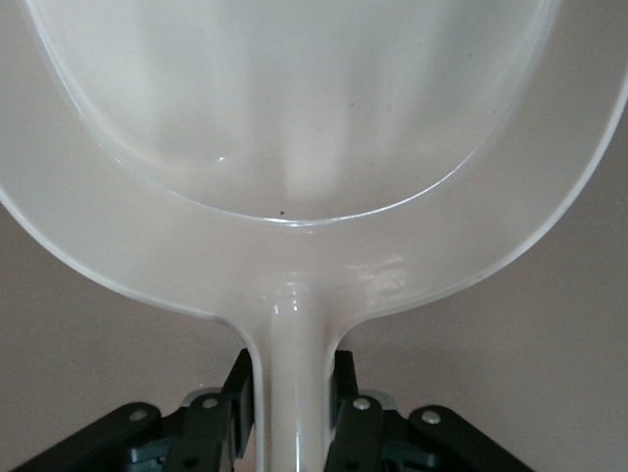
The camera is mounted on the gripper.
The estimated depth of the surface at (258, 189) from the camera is 19 cm.
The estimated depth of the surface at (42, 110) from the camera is 15 cm.
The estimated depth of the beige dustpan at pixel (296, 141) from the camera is 18 cm.
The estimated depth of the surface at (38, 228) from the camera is 13 cm.
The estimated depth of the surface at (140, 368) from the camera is 22 cm.
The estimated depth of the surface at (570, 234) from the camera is 20 cm.
